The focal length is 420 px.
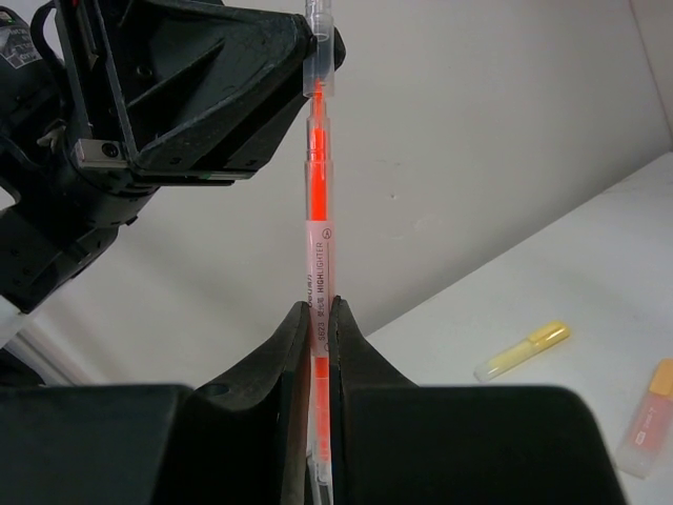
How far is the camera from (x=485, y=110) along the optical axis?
0.643m

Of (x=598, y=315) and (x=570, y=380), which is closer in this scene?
(x=570, y=380)

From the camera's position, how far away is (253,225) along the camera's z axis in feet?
2.115

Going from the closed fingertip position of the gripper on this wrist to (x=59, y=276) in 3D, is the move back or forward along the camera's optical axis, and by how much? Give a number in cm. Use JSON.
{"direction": "forward", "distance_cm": 11.1}

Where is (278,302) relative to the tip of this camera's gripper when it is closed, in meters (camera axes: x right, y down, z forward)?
(-0.095, 0.059, 0.543)

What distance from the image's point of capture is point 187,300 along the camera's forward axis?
668mm

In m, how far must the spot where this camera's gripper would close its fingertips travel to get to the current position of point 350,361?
0.060

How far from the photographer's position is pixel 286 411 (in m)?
0.061

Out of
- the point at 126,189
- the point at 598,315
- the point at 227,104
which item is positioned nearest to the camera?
the point at 227,104

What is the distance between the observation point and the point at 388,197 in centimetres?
66.5

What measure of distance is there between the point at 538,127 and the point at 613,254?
239mm

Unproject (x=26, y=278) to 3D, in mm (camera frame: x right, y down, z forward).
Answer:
(-193, 14, 254)

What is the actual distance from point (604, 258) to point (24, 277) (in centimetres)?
62.2

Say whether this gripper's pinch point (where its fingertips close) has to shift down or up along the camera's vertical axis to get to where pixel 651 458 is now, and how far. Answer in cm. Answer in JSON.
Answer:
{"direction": "down", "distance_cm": 14.4}

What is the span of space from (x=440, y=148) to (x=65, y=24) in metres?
0.557

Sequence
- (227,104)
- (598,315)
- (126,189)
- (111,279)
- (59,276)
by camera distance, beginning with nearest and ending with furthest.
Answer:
1. (227,104)
2. (126,189)
3. (59,276)
4. (598,315)
5. (111,279)

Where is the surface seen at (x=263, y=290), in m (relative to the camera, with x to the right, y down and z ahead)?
(-0.123, 0.058, 0.682)

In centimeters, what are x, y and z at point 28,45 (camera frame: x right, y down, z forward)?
(-16.5, -11.1, 21.9)

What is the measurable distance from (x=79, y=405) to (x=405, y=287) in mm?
701

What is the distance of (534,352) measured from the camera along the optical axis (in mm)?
479

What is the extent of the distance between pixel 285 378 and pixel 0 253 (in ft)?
0.834

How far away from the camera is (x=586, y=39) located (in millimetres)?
631

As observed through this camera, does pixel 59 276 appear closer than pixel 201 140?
No

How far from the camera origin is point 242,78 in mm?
138

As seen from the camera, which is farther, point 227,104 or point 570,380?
point 570,380

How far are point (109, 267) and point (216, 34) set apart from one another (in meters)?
0.585

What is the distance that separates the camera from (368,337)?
0.694 metres
